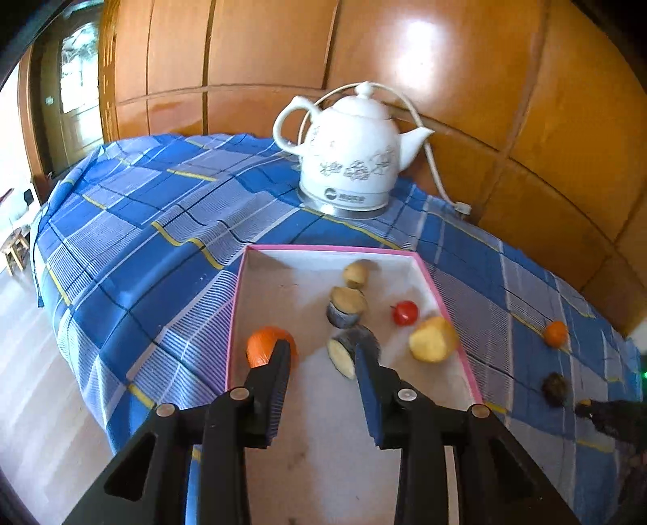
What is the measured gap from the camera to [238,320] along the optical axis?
0.20 meters

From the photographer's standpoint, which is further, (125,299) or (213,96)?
(213,96)

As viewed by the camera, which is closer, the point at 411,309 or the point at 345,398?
the point at 345,398

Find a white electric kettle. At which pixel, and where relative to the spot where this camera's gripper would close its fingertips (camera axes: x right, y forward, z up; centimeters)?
(349, 161), offset (3.7, 16.7, 19.1)

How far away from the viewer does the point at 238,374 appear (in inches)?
6.62

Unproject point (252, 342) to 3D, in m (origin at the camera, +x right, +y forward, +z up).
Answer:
(-0.048, 0.164, -0.042)

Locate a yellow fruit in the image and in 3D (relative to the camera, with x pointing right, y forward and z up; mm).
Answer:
(432, 343), at (92, 187, -51)

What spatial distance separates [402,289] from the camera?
263 millimetres

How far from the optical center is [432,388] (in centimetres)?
18.9

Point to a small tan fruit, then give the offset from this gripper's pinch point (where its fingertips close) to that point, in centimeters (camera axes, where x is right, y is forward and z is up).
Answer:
[355,273], offset (3.4, 11.5, 4.3)

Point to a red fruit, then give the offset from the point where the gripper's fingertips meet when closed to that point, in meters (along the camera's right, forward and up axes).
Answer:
(405,312), offset (0.078, 0.089, 0.006)

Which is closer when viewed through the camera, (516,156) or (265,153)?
(516,156)

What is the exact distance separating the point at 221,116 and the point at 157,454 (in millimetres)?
760

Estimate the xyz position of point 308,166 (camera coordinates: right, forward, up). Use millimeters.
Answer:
(-19, 334, 166)

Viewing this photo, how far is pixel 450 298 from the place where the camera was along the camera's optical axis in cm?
27.3

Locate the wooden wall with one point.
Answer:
(445, 61)

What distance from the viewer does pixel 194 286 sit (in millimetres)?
231

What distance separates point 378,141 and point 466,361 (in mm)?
279

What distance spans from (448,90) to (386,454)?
0.54 meters

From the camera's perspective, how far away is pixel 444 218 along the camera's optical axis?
1.350ft

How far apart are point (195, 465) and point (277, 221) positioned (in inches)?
11.42

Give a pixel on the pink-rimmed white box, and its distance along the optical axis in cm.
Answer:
[283, 248], 24.7 cm

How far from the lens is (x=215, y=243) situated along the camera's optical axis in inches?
10.50
